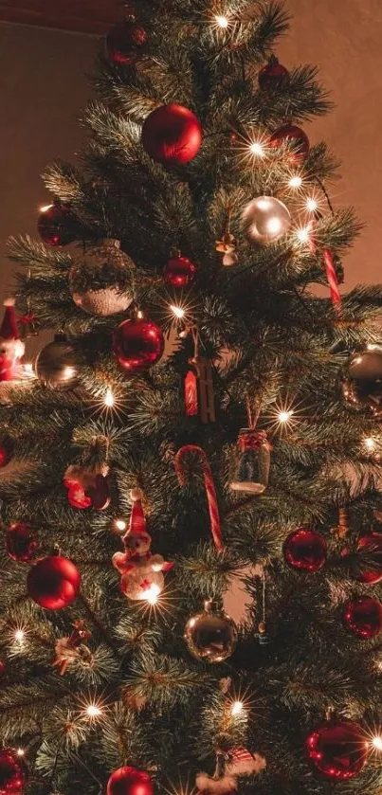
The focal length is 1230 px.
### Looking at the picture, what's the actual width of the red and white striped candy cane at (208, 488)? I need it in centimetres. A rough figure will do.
4 cm

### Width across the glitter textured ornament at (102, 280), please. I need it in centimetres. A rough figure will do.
7 cm

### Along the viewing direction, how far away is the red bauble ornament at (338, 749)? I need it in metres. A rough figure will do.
1.37 m

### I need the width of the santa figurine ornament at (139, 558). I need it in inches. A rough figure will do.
3 in

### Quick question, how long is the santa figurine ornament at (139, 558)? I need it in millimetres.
127 mm

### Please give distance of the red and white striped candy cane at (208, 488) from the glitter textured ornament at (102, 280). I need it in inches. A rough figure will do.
11 in

